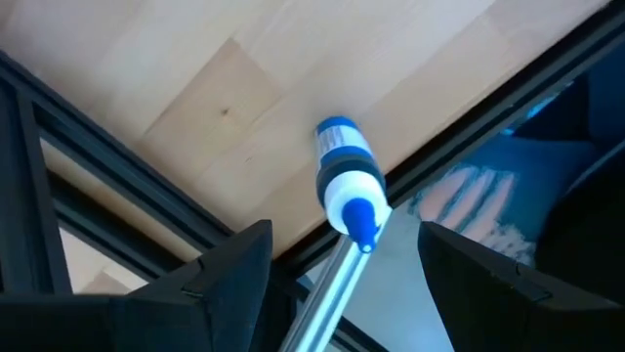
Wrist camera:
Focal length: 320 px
Relative to where the jaws point in the wrist view, the small blue-capped bottle at (350, 176) is 0.3in up.
The small blue-capped bottle at (350, 176) sits 5.6in from the camera.
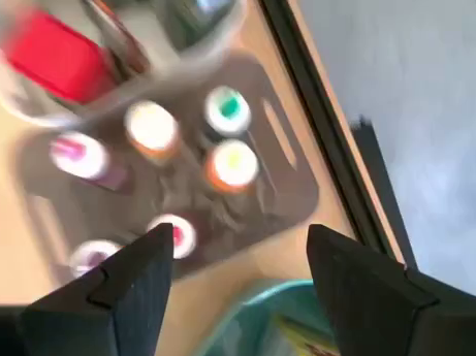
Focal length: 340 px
Relative to where the jaws point in the wrist view, the teal bin at (279, 297) is 6.0in down.
The teal bin at (279, 297) sits 12.1in from the camera.
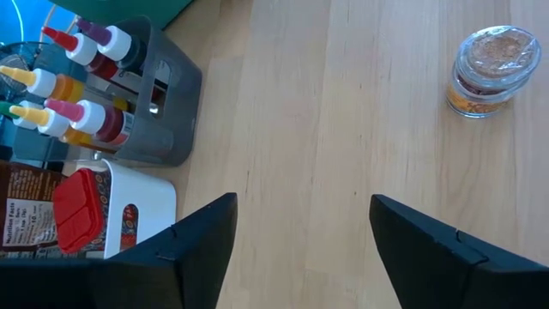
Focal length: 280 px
Relative to where the jaws point in the wrist view, the small spice jar at (498, 57) is 2.2in up.
The small spice jar at (498, 57) sits 6.1in from the camera.
